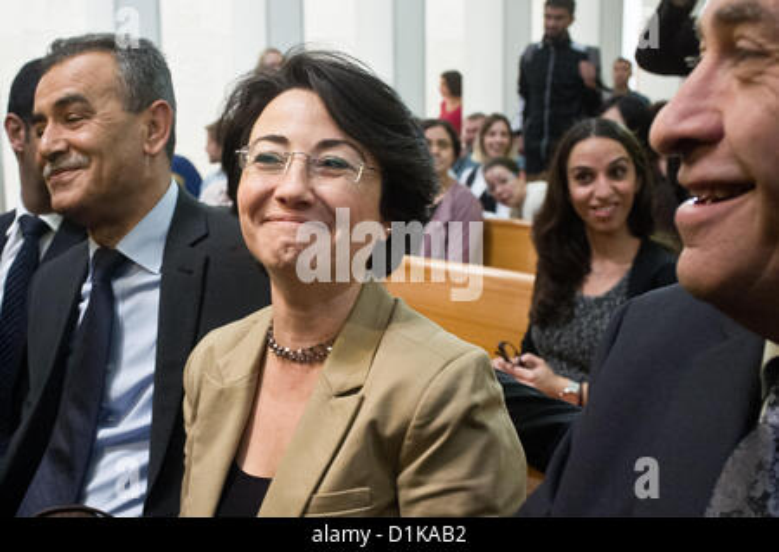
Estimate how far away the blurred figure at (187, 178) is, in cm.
341.1
